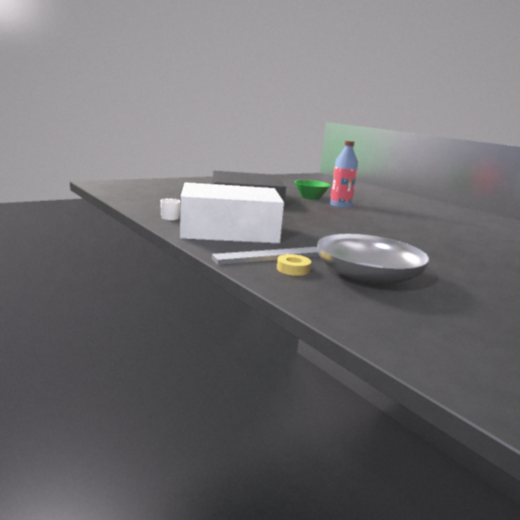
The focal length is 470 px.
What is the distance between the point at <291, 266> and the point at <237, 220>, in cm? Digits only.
21.2
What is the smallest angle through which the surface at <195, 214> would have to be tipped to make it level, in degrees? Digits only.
90
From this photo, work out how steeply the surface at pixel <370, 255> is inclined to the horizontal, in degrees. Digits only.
29
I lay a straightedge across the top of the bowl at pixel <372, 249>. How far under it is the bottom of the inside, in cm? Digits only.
4.5
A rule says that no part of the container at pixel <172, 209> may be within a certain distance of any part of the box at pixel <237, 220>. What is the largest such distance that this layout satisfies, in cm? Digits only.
1.5
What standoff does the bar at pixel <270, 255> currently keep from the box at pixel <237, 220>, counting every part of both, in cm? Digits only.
6.5
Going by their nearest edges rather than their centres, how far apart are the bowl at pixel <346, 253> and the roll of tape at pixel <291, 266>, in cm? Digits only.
1.9
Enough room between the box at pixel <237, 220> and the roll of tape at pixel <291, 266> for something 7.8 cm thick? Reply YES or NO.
YES
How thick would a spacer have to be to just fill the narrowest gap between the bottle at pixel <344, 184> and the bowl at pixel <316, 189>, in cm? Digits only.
2.2
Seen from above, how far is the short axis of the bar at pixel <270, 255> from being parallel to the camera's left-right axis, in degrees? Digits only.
63
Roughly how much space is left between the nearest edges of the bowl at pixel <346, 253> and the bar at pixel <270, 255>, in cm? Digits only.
2.9
